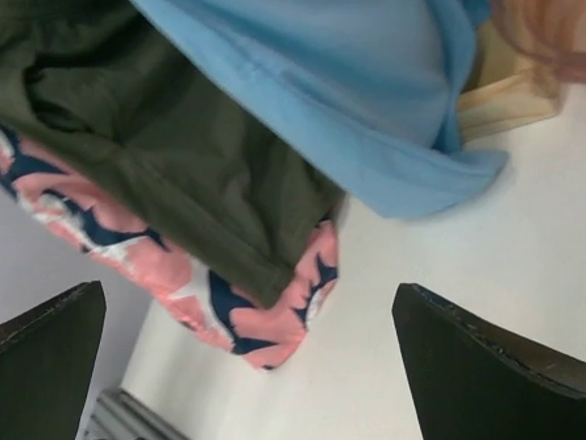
Length of the straight line joining point column 365, row 381 and point column 315, row 77?
(1) 61.6 centimetres
(2) 30.2 centimetres
(3) 7.3 centimetres
(4) 14.8 centimetres
Answer: 2
What distance separates point column 340, row 54 from point column 561, row 187?
(1) 22.1 centimetres
(2) 12.0 centimetres
(3) 6.5 centimetres
(4) 40.8 centimetres
Answer: 1
Ranking point column 358, row 237 and point column 365, row 381 by distance from the camera, which comes out farther?
(1) point column 358, row 237
(2) point column 365, row 381
Answer: 1
Is point column 340, row 54 less than 80 centimetres out from the lens?
(1) No
(2) Yes
Answer: 2
Is the gap between the camera and point column 315, row 77 smaller than 10 centimetres?
(1) Yes
(2) No
Answer: 2
